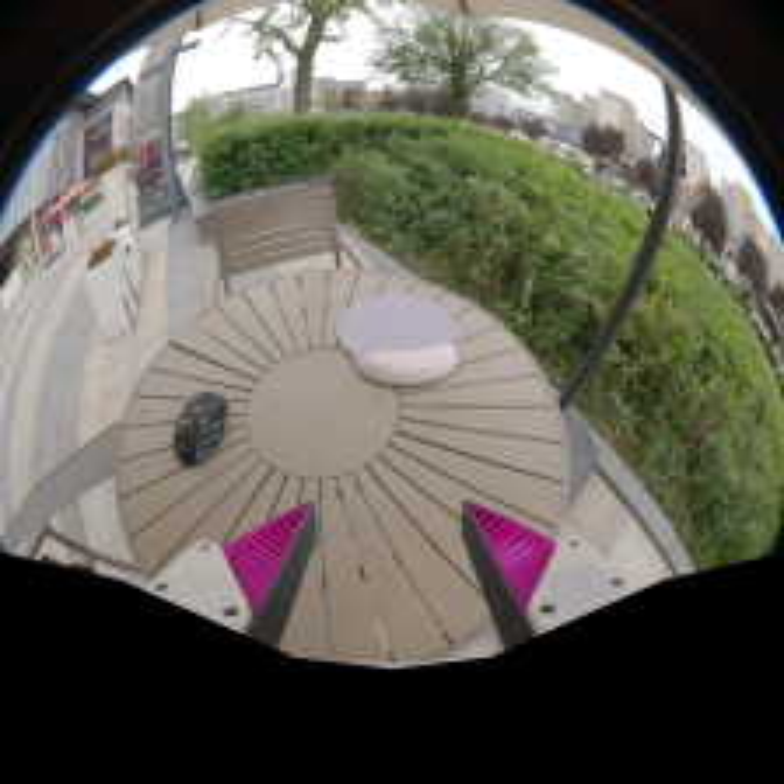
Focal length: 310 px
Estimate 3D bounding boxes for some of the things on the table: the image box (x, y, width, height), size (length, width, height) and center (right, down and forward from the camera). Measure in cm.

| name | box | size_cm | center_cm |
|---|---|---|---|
| purple mouse pad | [336, 294, 122, 91] | [23.8, 22.2, 2.7] | [1.2, -11.2, 56.3] |

